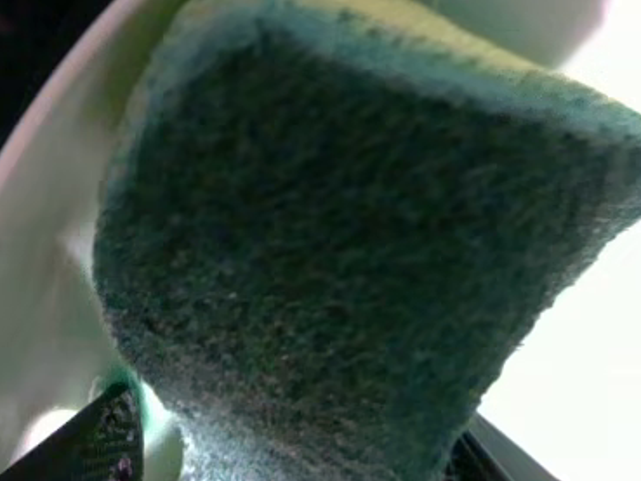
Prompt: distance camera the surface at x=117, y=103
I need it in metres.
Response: Somewhere near 0.069 m.

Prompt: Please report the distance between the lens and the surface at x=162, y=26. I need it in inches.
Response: That's 2.5 in.

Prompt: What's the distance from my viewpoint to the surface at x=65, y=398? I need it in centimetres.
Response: 9.5 cm or so.

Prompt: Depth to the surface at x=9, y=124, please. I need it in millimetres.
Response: About 70 mm.

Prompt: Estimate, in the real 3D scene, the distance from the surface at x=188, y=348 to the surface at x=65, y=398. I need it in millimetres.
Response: Estimated: 31 mm.

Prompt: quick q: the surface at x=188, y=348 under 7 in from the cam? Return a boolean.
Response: true

